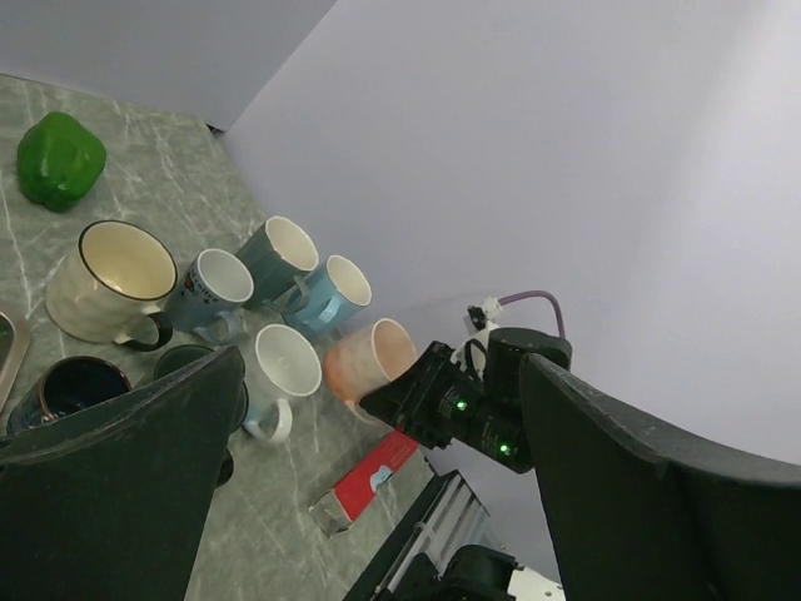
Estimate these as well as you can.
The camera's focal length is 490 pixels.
To keep a tool well away from the handle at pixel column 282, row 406, on which side of the mug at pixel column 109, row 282 should it wait, left or right in the image?
left
Would the mug sit on the right once the photo is rotated through 180 degrees?
yes
With the picture turned half a revolution, where would the handle lie relative to the gripper, right or left?
right
